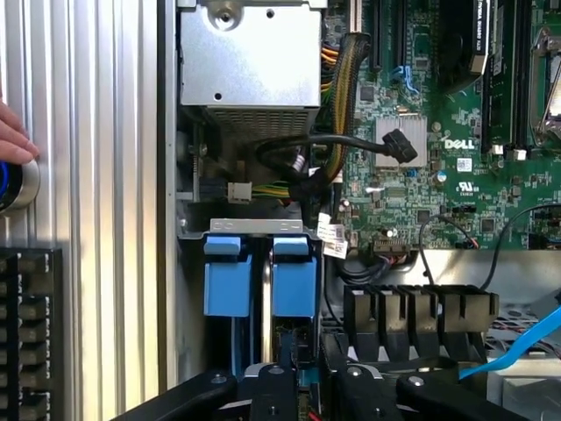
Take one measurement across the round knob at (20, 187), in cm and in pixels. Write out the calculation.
Actual span ≈ 4.1 cm
Edge pixels: (20, 165), (20, 209)
Span in pixels = 209 − 165 = 44 px
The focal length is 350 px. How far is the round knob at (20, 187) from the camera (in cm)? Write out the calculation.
Distance from the camera = focal length × actual span / span in pixels = 350 × 4.1 / 44 = 32.6 cm
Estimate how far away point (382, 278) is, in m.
0.321
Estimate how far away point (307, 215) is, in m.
0.279
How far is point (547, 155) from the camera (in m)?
0.305
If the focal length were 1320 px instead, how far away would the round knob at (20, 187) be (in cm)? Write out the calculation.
Distance from the camera = focal length × actual span / span in pixels = 1320 × 4.1 / 44 = 123.0 cm
